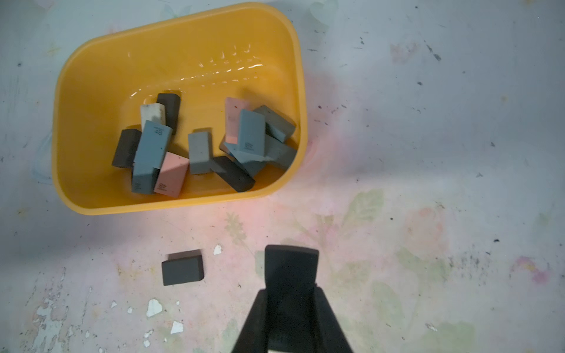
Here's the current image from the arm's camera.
Estimate the blue-grey eraser at 156,135's real width, not how big it looks in the image. (in centimetres)
2.9 cm
Can you estimate how long the black eraser at 183,270 is? (in centimetres)
4.8 cm
I want to know how far the dark grey eraser at 130,135 is from the blue-grey eraser at 156,135. (in centimetres)
4.9 cm
What depth does the camera see the blue-grey eraser at 156,135 at? (in centimetres)
21.6 cm
